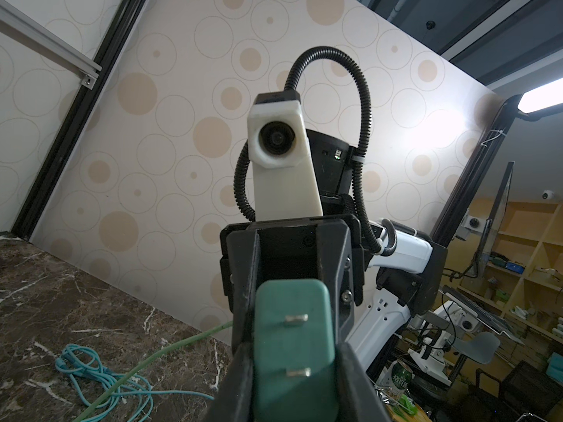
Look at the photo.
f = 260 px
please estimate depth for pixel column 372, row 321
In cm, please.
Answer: Somewhere near 45.7 centimetres.
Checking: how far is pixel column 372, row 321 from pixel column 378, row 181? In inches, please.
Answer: Around 16.3 inches, point to point.
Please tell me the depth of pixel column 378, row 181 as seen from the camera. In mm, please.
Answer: 751 millimetres.
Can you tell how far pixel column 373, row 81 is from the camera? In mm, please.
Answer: I'd estimate 728 millimetres.
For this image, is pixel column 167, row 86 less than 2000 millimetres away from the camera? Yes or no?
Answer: Yes
